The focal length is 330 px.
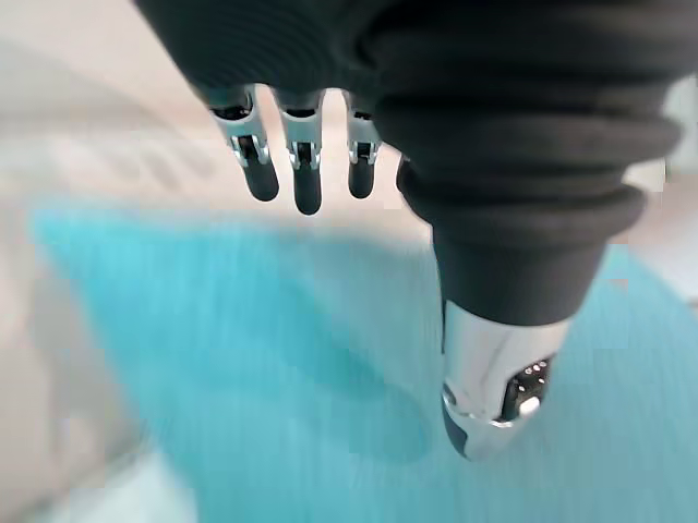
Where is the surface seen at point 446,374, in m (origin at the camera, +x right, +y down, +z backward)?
(0.022, 0.025, -0.080)

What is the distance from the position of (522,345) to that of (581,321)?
0.265 ft

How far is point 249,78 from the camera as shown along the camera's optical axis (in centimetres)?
7.1

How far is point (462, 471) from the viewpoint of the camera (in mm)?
115

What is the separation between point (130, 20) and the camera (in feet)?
0.577

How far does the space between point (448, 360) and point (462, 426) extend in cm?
1.9

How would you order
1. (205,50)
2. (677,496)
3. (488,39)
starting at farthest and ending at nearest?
1. (677,496)
2. (205,50)
3. (488,39)

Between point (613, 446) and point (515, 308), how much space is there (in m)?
0.077

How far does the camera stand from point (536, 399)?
7.8 cm

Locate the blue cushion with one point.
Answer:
[274,369]

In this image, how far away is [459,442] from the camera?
8.4cm

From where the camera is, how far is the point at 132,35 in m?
0.176

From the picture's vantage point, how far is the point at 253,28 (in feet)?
0.191

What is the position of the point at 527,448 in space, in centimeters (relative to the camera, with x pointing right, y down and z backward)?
(5.0, 5.2, -9.6)

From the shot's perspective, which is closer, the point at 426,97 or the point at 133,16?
the point at 426,97

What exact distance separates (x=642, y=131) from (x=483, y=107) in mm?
22

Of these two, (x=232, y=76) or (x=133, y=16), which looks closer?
(x=232, y=76)

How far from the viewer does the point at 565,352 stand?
0.121 metres
